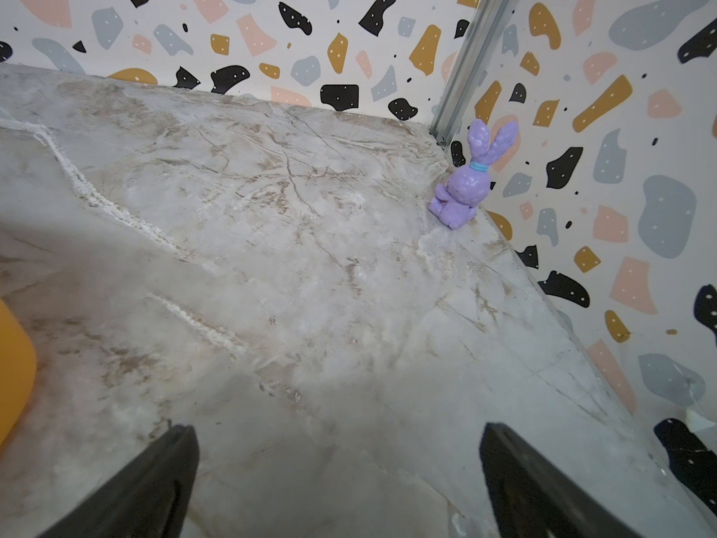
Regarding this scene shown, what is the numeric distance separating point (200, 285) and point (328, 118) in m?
0.281

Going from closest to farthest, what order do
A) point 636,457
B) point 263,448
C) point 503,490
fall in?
1. point 503,490
2. point 263,448
3. point 636,457

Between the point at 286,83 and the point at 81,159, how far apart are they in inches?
9.55

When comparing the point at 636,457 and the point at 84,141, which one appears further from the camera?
the point at 84,141

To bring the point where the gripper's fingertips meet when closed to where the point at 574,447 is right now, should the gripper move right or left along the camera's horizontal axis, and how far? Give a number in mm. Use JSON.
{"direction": "right", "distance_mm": 134}

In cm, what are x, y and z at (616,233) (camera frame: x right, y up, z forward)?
(22.7, 2.9, 28.0)

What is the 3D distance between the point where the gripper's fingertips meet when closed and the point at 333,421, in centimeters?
7.0

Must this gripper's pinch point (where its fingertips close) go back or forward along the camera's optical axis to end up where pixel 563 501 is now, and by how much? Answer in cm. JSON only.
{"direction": "back", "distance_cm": 2.8}

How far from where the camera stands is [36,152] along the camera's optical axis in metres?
0.221

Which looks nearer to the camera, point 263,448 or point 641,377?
point 263,448

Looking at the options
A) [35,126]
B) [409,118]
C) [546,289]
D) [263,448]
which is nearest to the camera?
[263,448]

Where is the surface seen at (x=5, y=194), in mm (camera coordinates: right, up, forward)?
(-240, 47, 190)

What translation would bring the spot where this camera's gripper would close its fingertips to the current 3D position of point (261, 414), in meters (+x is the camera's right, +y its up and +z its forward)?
(-0.045, -0.019, 0.057)

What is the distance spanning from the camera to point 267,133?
0.326m

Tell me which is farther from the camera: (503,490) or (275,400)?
(275,400)

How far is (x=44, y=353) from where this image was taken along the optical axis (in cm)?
13.9

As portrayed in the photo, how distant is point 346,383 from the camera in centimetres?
17.4

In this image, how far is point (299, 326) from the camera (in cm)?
18.9

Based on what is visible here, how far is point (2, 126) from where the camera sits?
0.751 ft

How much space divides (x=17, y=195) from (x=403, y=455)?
0.293m

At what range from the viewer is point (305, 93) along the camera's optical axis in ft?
1.292

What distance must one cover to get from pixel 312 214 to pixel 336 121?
0.181 m

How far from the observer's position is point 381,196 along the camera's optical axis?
30.4cm

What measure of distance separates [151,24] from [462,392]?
43.8 centimetres

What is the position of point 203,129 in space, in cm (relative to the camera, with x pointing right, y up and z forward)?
(-15.9, 13.2, 29.9)

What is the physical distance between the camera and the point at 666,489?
0.188m

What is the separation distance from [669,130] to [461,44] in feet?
0.857
